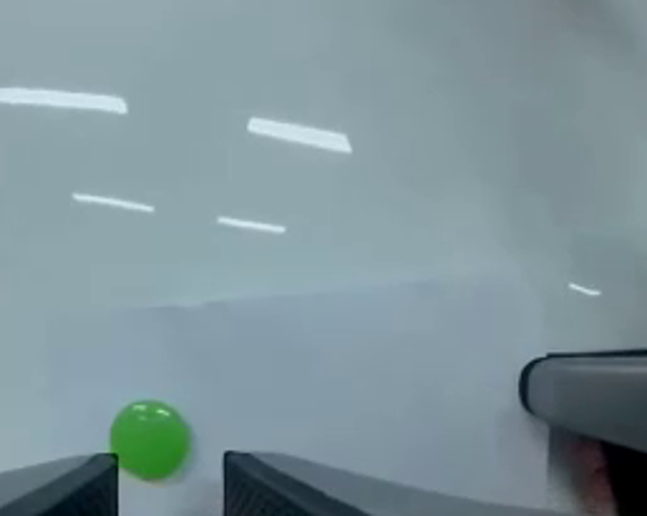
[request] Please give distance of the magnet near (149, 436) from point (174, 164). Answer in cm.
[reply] 11.1 cm.
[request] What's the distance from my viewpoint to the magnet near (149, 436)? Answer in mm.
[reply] 122 mm.
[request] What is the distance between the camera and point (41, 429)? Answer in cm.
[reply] 11.4 cm.
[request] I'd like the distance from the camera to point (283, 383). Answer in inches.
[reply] 5.6 in.
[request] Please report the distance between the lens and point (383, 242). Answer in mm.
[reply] 164 mm.
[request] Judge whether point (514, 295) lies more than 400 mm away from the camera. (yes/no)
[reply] No.
